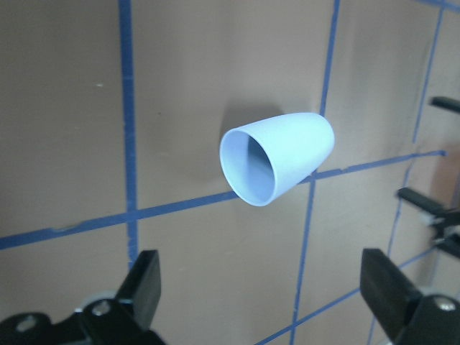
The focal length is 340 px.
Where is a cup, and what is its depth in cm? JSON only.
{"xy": [270, 154], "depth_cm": 28.7}
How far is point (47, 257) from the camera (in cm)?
27.0
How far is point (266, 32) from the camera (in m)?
0.332
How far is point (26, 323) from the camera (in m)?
0.090
